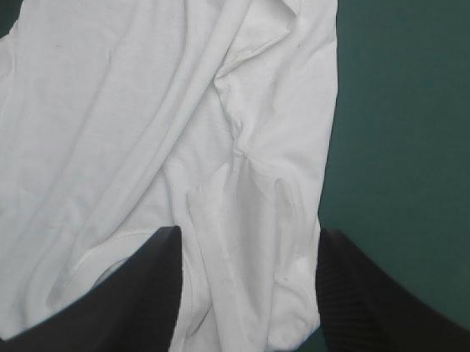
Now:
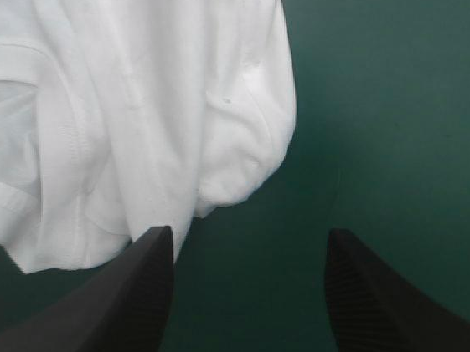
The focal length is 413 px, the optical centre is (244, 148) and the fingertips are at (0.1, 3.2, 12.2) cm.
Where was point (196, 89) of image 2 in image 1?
[269, 272]
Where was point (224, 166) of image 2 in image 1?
[283, 323]
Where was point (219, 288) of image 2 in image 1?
out of view
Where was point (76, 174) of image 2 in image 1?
[185, 323]
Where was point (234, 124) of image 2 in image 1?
[290, 295]
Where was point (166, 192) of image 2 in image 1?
[248, 338]
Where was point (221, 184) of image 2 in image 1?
[281, 336]
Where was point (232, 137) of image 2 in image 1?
[289, 304]
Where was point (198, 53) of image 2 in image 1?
[270, 248]
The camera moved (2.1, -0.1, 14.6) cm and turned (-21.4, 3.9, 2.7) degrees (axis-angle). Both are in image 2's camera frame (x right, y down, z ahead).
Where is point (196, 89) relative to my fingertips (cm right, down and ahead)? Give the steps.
Match in image 1: (269, 272)
Lens distortion: small
Corrected for the turn = (269, 272) rotated by (21.4, -3.9, -2.7) degrees = (242, 113)
Disparity in x = 242 - 196 = 46 px
Pixels from centre = 242 - 244 = -2 px
Depth = (focal length * move right - pixels from centre * move ahead) / disparity = (413 * 2.1 - (-2) * 14.6) / 46 = (867.3 - (-29.2)) / 46 = 896.5 / 46 = 19.5 cm
Right of the camera = (x - centre x) * depth / focal length = (196 - 244) * 19.5 / 413 = -2.3 cm
Down from the camera = (y - centre y) * depth / focal length = (89 - 148) * 19.5 / 413 = -2.8 cm
From the fingertips = (right, down, depth) - fingertips = (-2.3, -2.8, 19.5) - (0.1, 3.2, 12.2) = (-2.4, -6.0, 7.3) cm
Would closing now pinch that exact spot? no
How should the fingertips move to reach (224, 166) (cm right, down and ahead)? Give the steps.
Match in image 1: (283, 323)
Lens distortion: small
Corrected for the turn = (283, 323) rotated by (21.4, -3.9, -2.7) degrees = (257, 158)
Disparity in x = 257 - 224 = 33 px
Pixels from centre = 257 - 244 = 13 px
Depth = (focal length * move right - pixels from centre * move ahead) / disparity = (413 * 2.1 - 13 * 14.6) / 33 = (867.3 - 189.8) / 33 = 677.5 / 33 = 20.5 cm
Right of the camera = (x - centre x) * depth / focal length = (224 - 244) * 20.5 / 413 = -1.0 cm
Down from the camera = (y - centre y) * depth / focal length = (166 - 148) * 20.5 / 413 = 0.9 cm
From the fingertips = (right, down, depth) - fingertips = (-1.0, 0.9, 20.5) - (0.1, 3.2, 12.2) = (-1.1, -2.3, 8.3) cm
Would closing now pinch that exact spot? no
